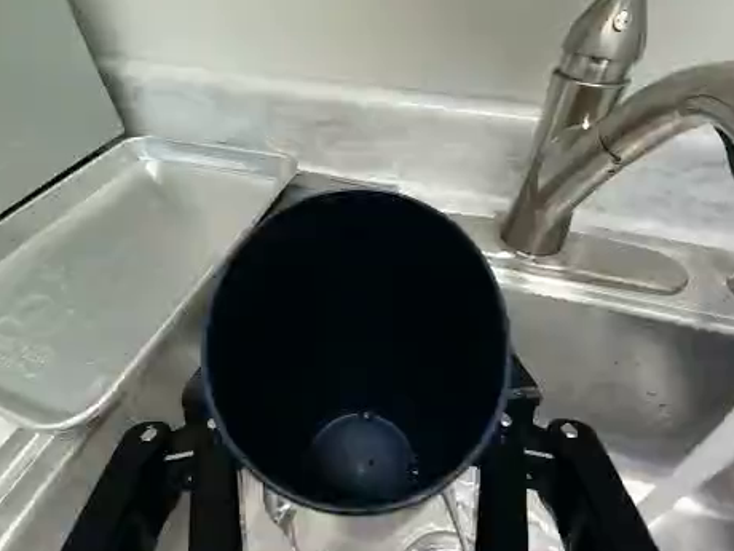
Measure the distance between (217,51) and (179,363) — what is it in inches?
13.52

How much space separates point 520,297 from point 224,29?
41.1 cm

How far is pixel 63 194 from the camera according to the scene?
1.272 feet

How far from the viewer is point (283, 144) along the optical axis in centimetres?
44.3

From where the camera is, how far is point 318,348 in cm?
17.7

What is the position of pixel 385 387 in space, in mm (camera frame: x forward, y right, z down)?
(199, 9, 57)

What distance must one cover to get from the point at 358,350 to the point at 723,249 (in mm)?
390

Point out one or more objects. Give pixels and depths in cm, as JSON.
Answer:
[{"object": "dark blue cup", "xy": [359, 318], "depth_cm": 17.1}, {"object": "shallow metal tray", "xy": [88, 275], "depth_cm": 33.3}]

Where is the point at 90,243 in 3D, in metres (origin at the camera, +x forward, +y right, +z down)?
(0.361, -0.271, -0.031)

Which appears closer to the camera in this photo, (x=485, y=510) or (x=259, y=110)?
(x=485, y=510)

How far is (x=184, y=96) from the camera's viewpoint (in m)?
0.436

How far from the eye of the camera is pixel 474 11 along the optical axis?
32.7 cm

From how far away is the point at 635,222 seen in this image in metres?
0.383

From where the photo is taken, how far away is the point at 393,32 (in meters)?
0.355

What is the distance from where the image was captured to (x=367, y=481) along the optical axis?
0.196m

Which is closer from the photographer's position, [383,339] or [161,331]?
[383,339]

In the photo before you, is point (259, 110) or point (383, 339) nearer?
point (383, 339)

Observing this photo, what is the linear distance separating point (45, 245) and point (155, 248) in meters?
0.109
